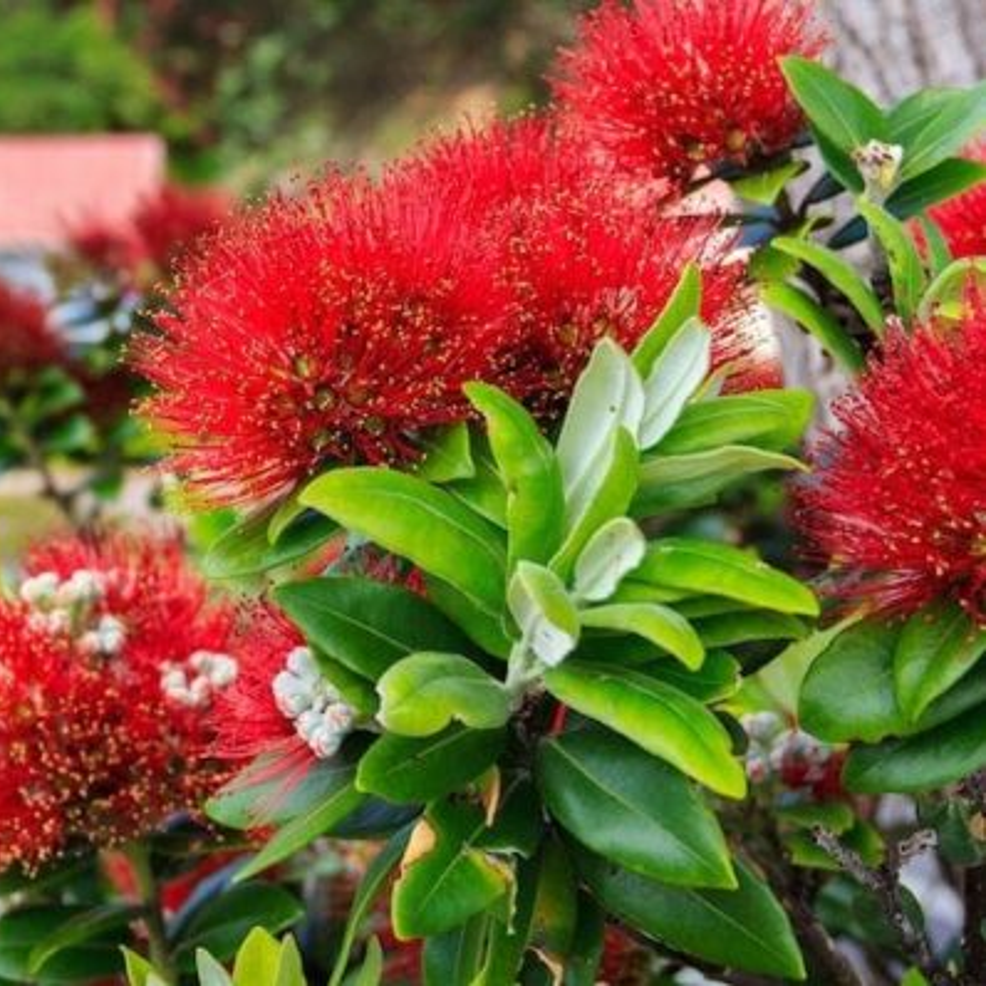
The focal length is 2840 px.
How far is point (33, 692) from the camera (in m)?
1.053
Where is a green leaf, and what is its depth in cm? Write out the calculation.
Pixel: (652, 719)
Opposite edges: (556, 667), (744, 779)
Span in pixels = √((744 − 556)² + (779 − 667)²) = 219 px
Real span ≈ 6.4 cm
Depth = focal length × real span / span in pixels = 2840 × 6.4 / 219 = 83.0 cm
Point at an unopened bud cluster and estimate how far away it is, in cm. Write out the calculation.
Pixel: (313, 704)
Opposite edges: (288, 652), (338, 751)
Span in pixels = √((338 − 288)² + (751 − 652)²) = 111 px
Real span ≈ 3.5 cm
Depth = focal length × real span / span in pixels = 2840 × 3.5 / 111 = 89.5 cm
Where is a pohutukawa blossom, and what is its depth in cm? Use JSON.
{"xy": [60, 712], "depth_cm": 105.3}
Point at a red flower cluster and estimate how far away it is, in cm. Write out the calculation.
Pixel: (410, 305)
Opposite edges: (147, 405), (717, 216)
Span in pixels = √((717 − 147)² + (405 − 216)²) = 601 px
Real span ≈ 19.1 cm
Depth = focal length × real span / span in pixels = 2840 × 19.1 / 601 = 90.3 cm
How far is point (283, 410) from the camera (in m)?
0.894
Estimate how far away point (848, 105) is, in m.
1.002
